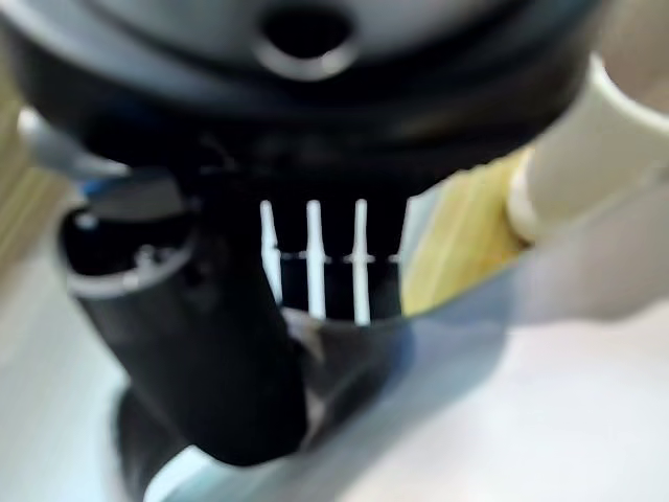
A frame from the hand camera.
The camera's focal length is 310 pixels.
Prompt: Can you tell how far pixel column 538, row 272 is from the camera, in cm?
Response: 11.5 centimeters

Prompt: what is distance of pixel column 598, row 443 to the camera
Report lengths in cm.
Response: 9.7 centimeters

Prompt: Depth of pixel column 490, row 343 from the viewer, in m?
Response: 0.111 meters

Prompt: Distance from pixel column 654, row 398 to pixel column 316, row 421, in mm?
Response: 111 millimeters

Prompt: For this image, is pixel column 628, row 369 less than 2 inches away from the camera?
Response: No

